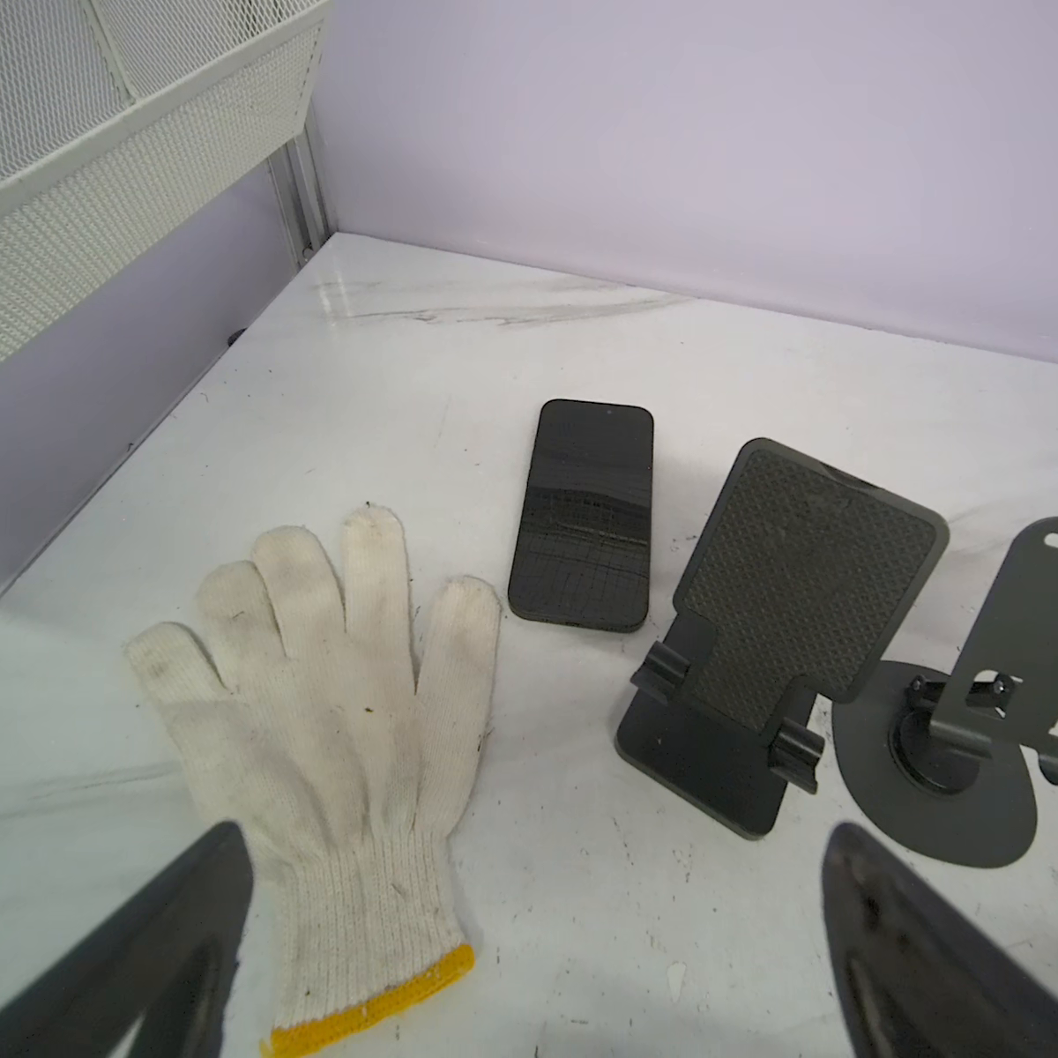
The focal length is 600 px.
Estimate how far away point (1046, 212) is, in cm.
40.3
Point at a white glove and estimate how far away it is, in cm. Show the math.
Position in the image: (333, 733)
Opposite edges: (279, 527), (438, 992)
Size in pixels = sqrt((438 - 279)^2 + (992 - 527)^2) = 491 px
Actual size ≈ 21.7 cm
Distance = focal length * actual size / size in pixels = 600 * 21.7 / 491 = 26.5 cm
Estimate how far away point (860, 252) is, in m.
0.452
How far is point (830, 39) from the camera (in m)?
0.372
